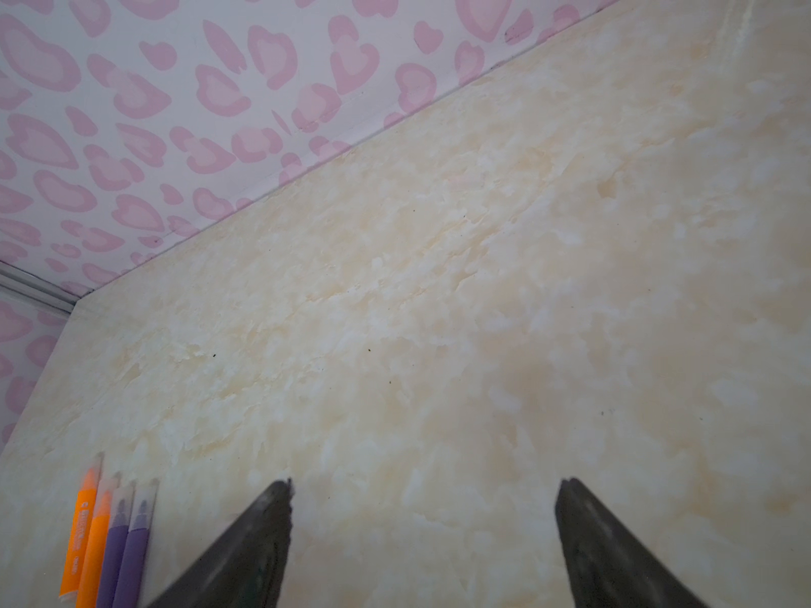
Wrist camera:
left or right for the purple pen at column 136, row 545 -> Left.
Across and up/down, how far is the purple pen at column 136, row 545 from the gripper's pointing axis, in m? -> Left: 0.261 meters, down: 0.232 meters.
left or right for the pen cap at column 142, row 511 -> Left.
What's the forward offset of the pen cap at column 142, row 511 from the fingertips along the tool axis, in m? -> 0.144 meters.
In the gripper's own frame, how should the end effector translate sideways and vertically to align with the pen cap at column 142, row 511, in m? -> Left: 0.270 meters, down: 0.223 meters.
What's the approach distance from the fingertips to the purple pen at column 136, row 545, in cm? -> 12.0 centimeters.
